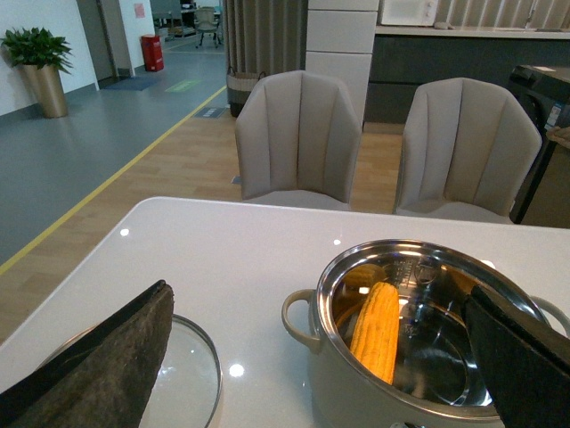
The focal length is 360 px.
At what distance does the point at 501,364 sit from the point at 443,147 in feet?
4.64

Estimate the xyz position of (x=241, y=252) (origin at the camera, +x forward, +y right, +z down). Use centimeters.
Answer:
(70.1, -8.3, 6.6)

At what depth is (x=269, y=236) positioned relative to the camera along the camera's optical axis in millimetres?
749

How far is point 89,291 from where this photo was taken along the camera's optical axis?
1.974ft

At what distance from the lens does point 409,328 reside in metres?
0.47

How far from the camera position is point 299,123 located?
1.44 meters

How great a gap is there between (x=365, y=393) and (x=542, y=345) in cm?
27.7

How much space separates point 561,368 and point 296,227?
0.71m

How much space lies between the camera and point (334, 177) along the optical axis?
1.47 m

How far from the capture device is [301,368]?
476 mm

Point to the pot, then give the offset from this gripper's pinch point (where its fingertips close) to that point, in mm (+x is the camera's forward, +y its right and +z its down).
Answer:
(353, 397), offset (232, 56, 147)

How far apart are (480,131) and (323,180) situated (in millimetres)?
613

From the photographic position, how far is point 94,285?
0.61 meters

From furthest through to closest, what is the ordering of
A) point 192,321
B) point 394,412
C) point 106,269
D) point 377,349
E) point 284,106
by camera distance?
1. point 284,106
2. point 106,269
3. point 192,321
4. point 377,349
5. point 394,412

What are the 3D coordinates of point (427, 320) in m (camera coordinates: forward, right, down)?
(0.466, 0.190, 0.133)

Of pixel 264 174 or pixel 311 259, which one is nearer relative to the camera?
pixel 311 259

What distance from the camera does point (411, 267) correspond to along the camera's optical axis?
0.47m

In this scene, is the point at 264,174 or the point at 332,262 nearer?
the point at 332,262
